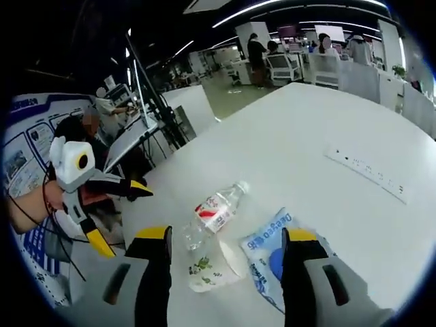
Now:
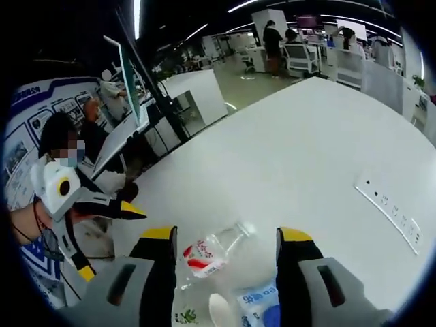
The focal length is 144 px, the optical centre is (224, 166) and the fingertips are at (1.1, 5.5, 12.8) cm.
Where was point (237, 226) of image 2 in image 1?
[236, 185]
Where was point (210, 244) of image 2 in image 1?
[216, 198]
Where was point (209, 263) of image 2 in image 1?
[217, 212]
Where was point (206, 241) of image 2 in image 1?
[213, 196]
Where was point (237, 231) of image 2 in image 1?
[237, 189]
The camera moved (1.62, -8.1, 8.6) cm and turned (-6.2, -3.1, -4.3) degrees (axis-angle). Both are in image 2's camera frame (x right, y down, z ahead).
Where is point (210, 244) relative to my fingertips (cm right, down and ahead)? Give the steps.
Match in image 1: (216, 198)
Lens distortion: too large to triangulate
Estimated depth: about 18.2 cm
Right of the camera: about -2.1 cm
Down from the camera: about 11.0 cm
From the fingertips = (right, down, depth) - fingertips = (-2.1, 11.0, 18.2) - (1.1, 5.5, 12.8) = (-3.2, 5.5, 5.4) cm
Is that point where the fingertips would close? no
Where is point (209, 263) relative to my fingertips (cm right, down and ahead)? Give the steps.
Match in image 1: (217, 212)
Lens distortion: too large to triangulate
Estimated depth: about 16.5 cm
Right of the camera: about -2.1 cm
Down from the camera: about 13.5 cm
From the fingertips = (right, down, depth) - fingertips = (-2.1, 13.5, 16.5) - (1.1, 5.5, 12.8) = (-3.2, 8.0, 3.7) cm
Is that point where the fingertips would close? no
